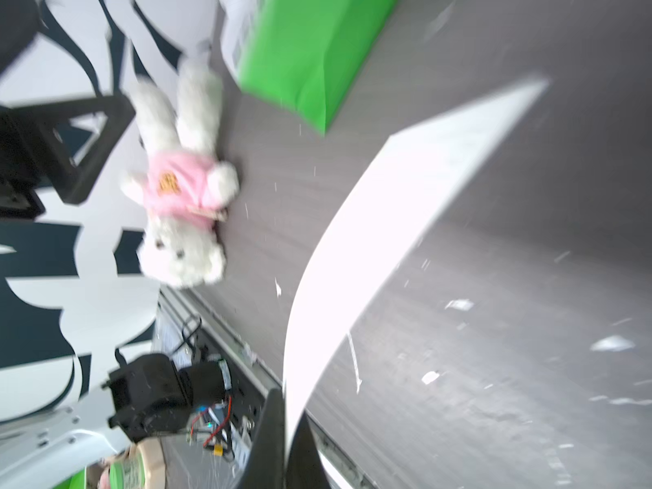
Between the point at (97, 41) and the table seen at (551, 338), the one more in the foreground is the table seen at (551, 338).
Looking through the camera, the point at (61, 305) is about 47.4 cm away.
The depth of the point at (421, 403) is 23.4 cm.
